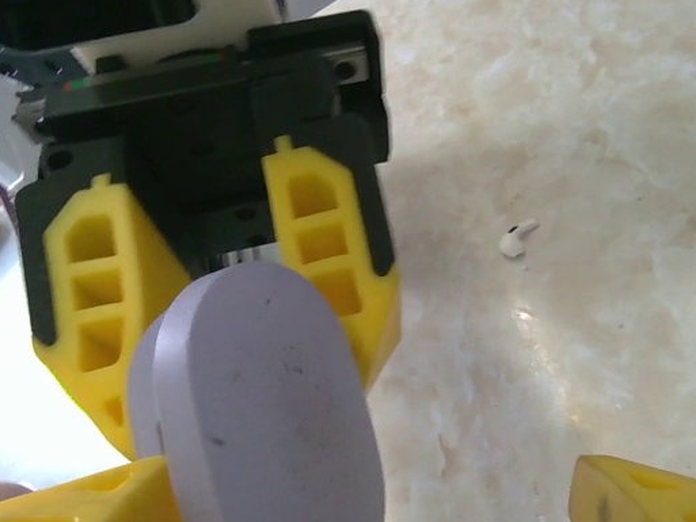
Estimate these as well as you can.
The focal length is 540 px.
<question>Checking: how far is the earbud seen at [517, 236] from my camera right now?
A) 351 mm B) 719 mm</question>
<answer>A) 351 mm</answer>
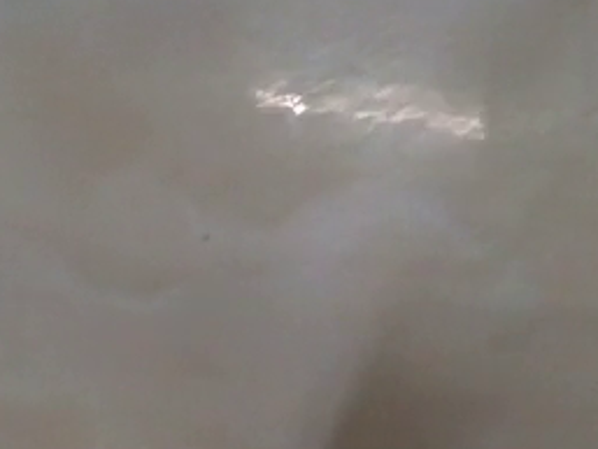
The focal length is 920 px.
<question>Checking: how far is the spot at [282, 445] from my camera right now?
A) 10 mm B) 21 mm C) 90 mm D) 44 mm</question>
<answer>C) 90 mm</answer>
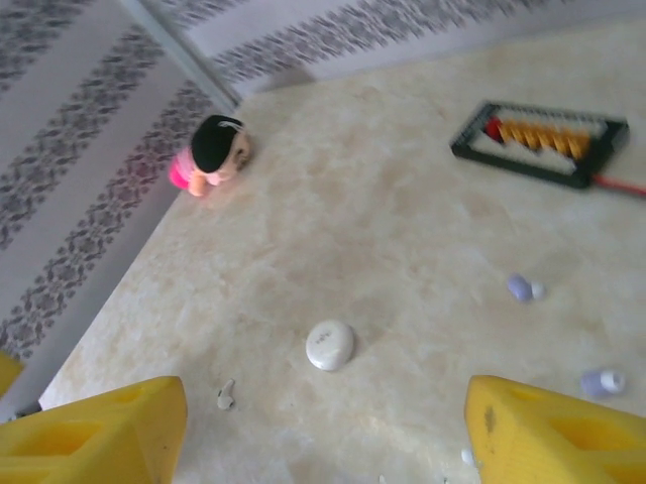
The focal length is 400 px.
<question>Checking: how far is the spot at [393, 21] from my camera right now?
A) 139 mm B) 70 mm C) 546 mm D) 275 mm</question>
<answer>C) 546 mm</answer>
